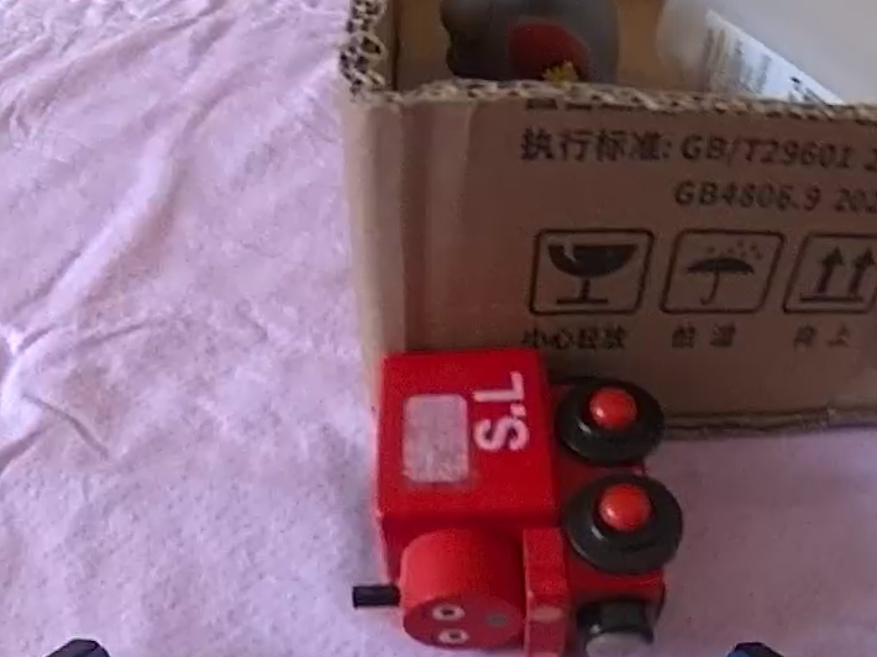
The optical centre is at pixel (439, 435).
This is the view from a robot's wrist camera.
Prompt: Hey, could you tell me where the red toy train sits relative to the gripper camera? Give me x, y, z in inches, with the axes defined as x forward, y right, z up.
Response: (5.6, 0.6, -0.5)

